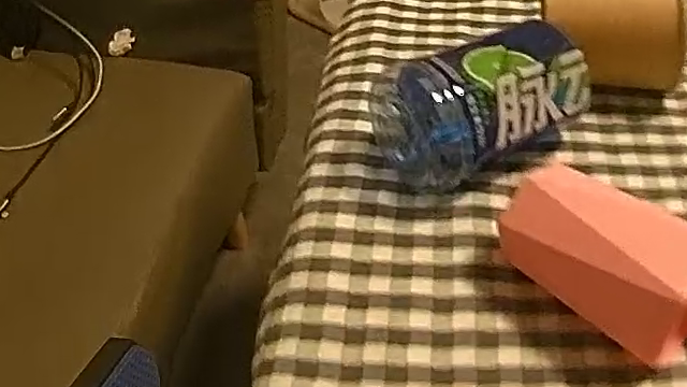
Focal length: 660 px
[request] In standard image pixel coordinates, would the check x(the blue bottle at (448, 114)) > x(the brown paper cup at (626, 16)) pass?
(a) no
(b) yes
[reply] (a) no
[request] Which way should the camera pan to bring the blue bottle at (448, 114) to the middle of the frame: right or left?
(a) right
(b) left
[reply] (a) right
